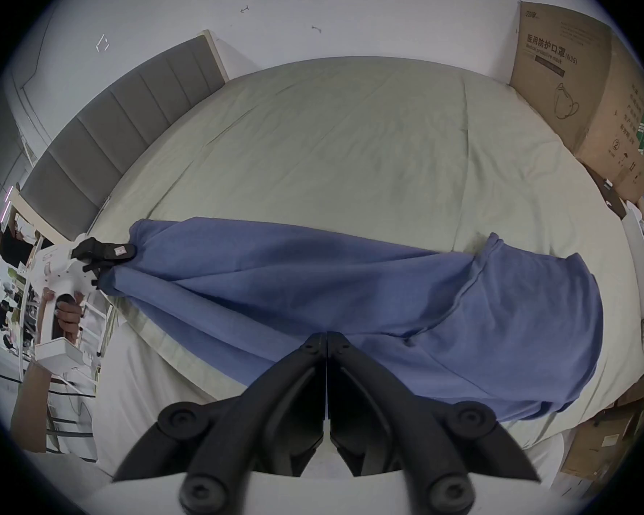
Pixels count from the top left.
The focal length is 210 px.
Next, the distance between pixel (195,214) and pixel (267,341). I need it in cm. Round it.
approx. 22 centimeters
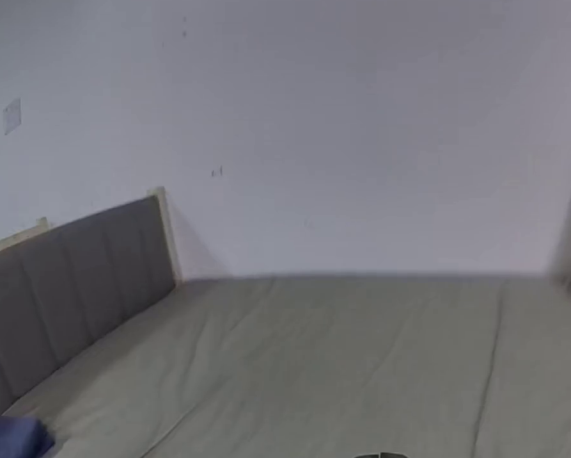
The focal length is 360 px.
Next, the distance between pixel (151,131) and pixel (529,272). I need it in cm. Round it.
approx. 148 centimeters
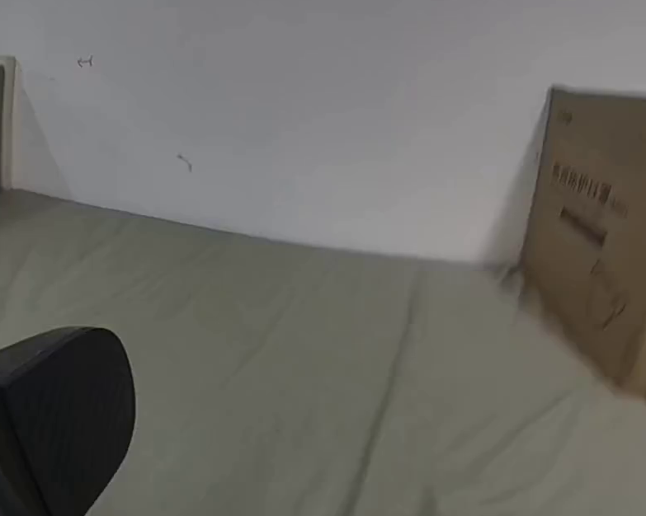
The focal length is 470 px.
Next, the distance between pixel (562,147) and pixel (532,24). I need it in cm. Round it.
approx. 33 centimeters
